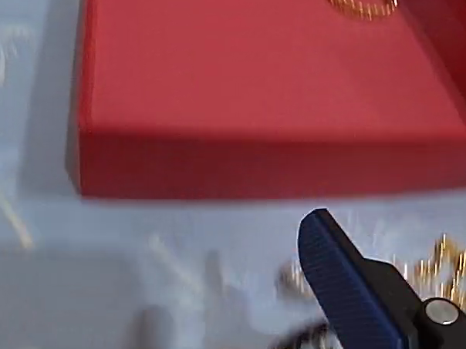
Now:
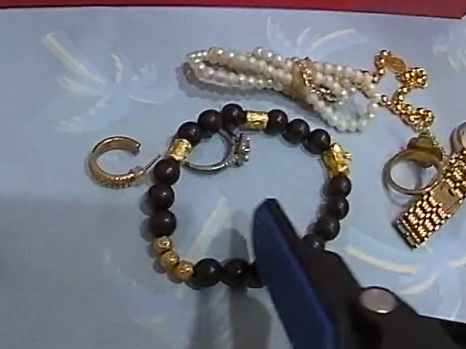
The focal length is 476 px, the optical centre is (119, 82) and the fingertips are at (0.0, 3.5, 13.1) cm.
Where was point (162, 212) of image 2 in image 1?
out of view
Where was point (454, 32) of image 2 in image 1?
out of view
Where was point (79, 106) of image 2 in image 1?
[191, 321]
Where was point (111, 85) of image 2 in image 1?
[218, 298]
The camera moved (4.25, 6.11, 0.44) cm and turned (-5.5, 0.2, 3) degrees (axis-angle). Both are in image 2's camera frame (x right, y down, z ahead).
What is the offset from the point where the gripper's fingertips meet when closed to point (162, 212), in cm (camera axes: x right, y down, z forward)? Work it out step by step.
Same point in image 1: out of view, so can't triangulate
Estimated depth ≈ 12.9 cm
Right of the camera = (x - centre x) × depth / focal length = (162 - 119) × 12.9 / 476 = 1.2 cm
Down from the camera = (y - centre y) × depth / focal length = (212 - 82) × 12.9 / 476 = 3.5 cm
From the fingertips = (right, down, depth) - fingertips = (1.2, 3.5, 12.9) - (0.0, 3.5, 13.1) = (1.2, 0.0, -0.2) cm
Between the fingers? yes
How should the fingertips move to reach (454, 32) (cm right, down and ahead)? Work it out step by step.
Same point in image 1: out of view, so can't triangulate
Estimated depth ≈ 19.1 cm
Right of the camera ≈ 16.5 cm
Down from the camera ≈ -2.5 cm
From the fingertips = (right, down, depth) - fingertips = (16.5, -2.5, 19.1) - (0.0, 3.5, 13.1) = (16.5, -6.0, 6.0) cm
Between the fingers? no
